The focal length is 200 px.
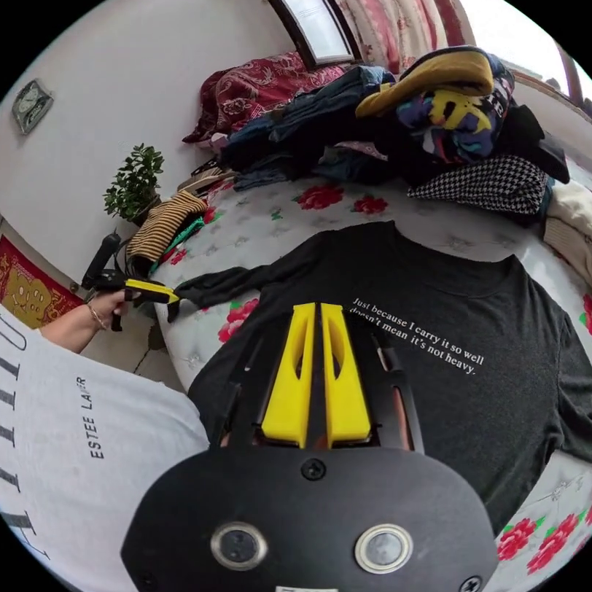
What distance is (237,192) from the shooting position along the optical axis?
912 mm

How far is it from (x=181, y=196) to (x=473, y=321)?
1.101 meters

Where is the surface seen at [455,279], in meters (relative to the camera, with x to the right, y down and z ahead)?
(0.295, -0.035, 0.310)

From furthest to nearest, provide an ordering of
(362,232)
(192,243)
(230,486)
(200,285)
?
(192,243)
(200,285)
(362,232)
(230,486)

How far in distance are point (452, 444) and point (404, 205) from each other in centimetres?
53.4

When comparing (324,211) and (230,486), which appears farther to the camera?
(324,211)

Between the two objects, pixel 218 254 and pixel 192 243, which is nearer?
pixel 218 254

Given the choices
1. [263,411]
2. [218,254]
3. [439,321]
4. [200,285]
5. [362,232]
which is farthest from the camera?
[218,254]

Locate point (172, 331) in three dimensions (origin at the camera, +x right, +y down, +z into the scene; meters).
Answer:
(-0.351, 0.095, 0.515)

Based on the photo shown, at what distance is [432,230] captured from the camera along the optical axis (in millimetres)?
394

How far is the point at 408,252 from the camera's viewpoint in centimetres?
37.8

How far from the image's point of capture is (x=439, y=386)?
0.760 ft

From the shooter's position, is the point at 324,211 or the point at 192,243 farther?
the point at 192,243

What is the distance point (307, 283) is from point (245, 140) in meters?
0.756

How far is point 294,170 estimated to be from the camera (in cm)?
72.8

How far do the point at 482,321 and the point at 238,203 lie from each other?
91.2 centimetres

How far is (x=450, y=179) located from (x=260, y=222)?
56.2cm

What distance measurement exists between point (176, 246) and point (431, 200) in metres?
0.971

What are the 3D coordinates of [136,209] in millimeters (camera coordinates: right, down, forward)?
(-924, -511, 925)

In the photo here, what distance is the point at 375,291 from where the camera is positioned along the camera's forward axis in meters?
0.354

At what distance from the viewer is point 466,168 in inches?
11.47

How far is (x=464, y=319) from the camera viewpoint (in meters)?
0.267

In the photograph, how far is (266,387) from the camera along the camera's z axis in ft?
0.232
